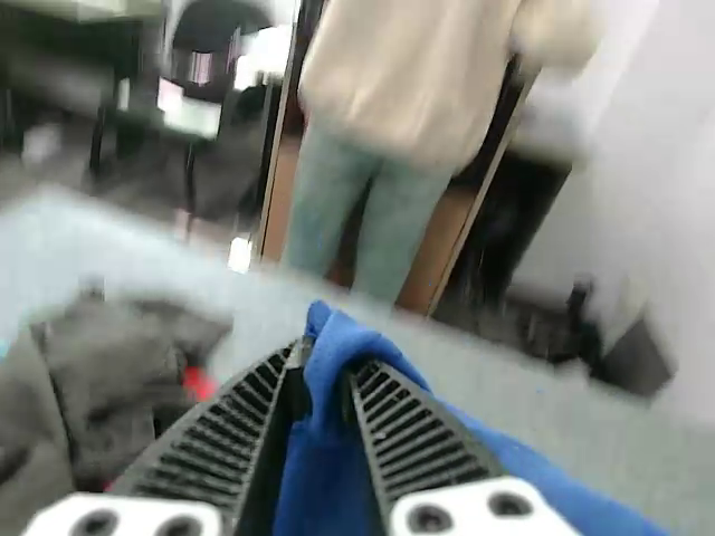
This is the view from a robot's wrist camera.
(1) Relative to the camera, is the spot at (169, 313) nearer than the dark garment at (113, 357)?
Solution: No.
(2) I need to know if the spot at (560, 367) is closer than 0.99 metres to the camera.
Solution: No.
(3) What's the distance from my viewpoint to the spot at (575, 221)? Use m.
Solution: Approximately 1.81 metres.
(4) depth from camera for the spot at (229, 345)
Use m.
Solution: It's 0.51 metres away.
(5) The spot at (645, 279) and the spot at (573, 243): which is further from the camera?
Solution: The spot at (573, 243) is the more distant one.
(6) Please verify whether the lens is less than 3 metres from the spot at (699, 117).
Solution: Yes.
